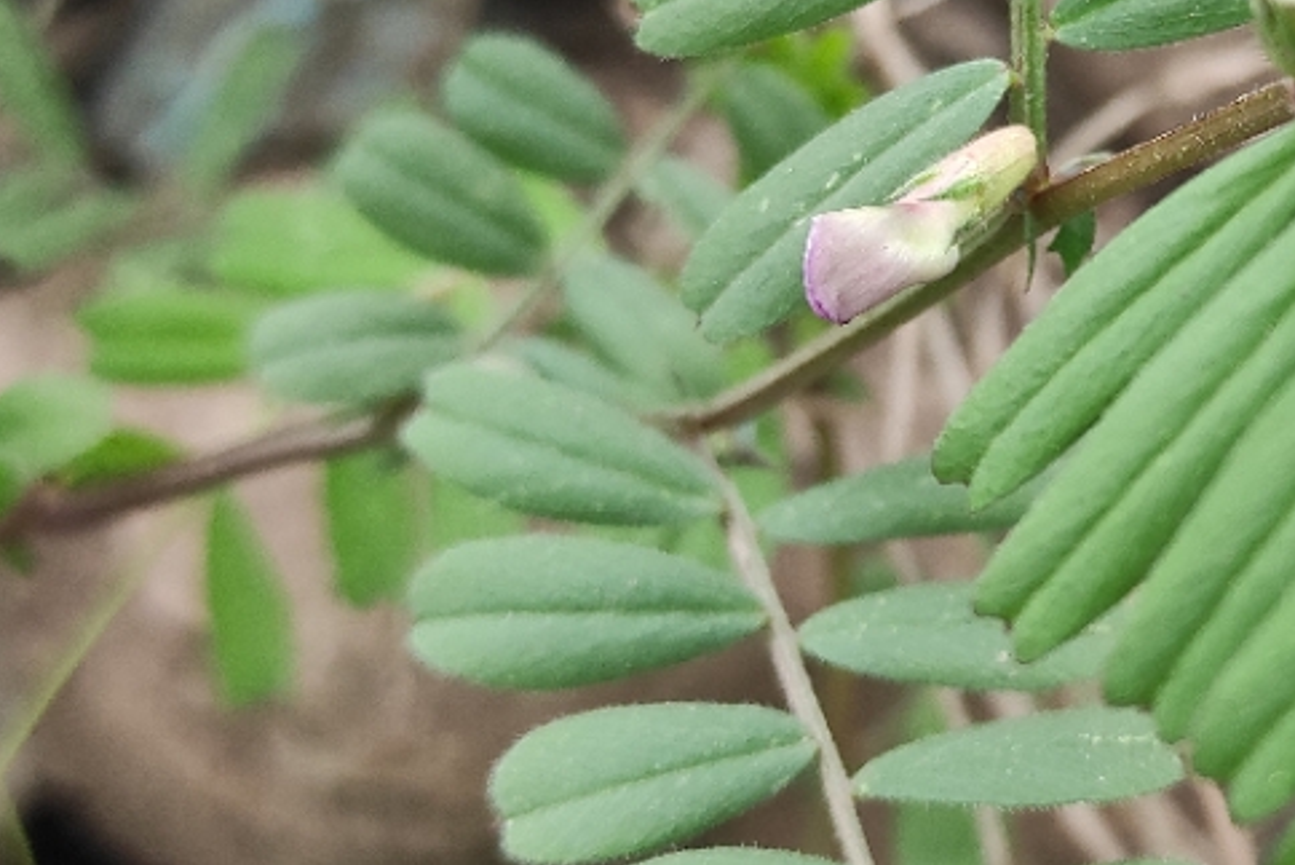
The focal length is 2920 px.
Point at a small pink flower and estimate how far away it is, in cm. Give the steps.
Location: (913, 228)
Endpoints: (809, 301), (1039, 143)
Apparent span = √((1039 - 809)² + (301 - 143)²) = 279 px
Real span ≈ 1.3 cm
Depth = focal length · real span / apparent span = 2920 · 1.3 / 279 = 13.6 cm
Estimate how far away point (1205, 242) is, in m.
0.117
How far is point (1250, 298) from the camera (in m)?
0.113
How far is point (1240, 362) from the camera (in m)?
0.113
